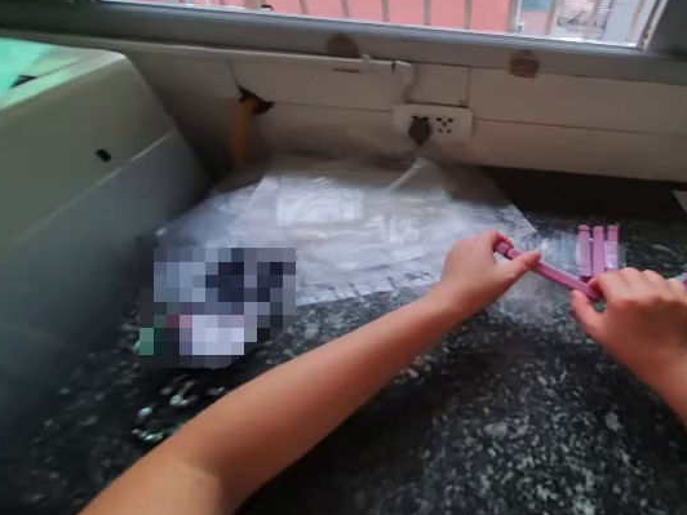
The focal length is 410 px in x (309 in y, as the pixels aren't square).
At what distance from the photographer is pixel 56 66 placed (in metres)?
0.51

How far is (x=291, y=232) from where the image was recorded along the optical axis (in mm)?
533

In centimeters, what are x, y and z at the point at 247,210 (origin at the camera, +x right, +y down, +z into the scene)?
(-11.2, -8.2, 57.5)

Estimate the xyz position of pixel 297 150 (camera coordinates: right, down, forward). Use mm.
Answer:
(-66, -222, 671)

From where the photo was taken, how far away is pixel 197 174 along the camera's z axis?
0.65 meters

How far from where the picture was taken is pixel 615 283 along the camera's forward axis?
29.5 cm

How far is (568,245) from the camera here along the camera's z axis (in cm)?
45.9

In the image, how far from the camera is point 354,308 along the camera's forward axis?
45.0cm

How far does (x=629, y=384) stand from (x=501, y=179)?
429 mm

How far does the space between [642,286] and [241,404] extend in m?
0.30

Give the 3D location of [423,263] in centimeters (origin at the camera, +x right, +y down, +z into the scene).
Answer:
(9.3, 1.0, 48.1)

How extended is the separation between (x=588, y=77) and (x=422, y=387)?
0.55 meters

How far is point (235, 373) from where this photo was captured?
413 millimetres

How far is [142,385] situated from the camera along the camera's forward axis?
16.81 inches

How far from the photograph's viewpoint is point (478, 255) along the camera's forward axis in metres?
0.35

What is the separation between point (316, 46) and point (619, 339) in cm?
57.8

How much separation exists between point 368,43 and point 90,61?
0.30 m

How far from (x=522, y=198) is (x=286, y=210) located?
0.33 m

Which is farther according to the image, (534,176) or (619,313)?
(534,176)
